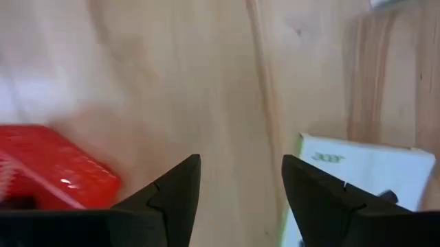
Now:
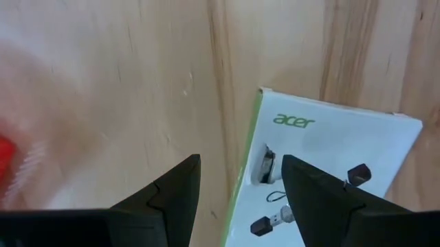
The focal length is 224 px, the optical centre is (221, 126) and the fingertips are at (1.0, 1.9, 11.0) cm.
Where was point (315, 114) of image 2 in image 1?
[345, 152]
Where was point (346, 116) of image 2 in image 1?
[370, 153]
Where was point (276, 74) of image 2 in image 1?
[312, 124]
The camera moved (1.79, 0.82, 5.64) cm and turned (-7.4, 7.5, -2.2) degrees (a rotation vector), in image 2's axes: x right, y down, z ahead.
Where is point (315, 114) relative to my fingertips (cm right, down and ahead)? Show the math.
Match in image 1: (345, 152)
Lens distortion: small, but the shift is too small to rely on once the turn is undone
Depth ≈ 13.5 cm
Right of the camera = (x - centre x) * depth / focal length = (315 - 221) * 13.5 / 224 = 5.7 cm
Down from the camera = (y - centre y) * depth / focal length = (114 - 126) * 13.5 / 224 = -0.7 cm
Offset = (right, down, depth) - fingertips = (5.7, -0.7, 13.5) - (1.0, 1.9, 11.0) = (4.7, -2.6, 2.5) cm
Would closing now pinch that exact spot? no
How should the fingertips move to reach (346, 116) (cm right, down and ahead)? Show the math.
Match in image 1: (370, 153)
Lens distortion: small, but the shift is too small to rely on once the turn is undone
Depth ≈ 13.6 cm
Right of the camera = (x - centre x) * depth / focal length = (346 - 221) * 13.6 / 224 = 7.6 cm
Down from the camera = (y - centre y) * depth / focal length = (116 - 126) * 13.6 / 224 = -0.6 cm
Offset = (right, down, depth) - fingertips = (7.6, -0.6, 13.6) - (1.0, 1.9, 11.0) = (6.6, -2.5, 2.6) cm
Would closing now pinch that exact spot? no
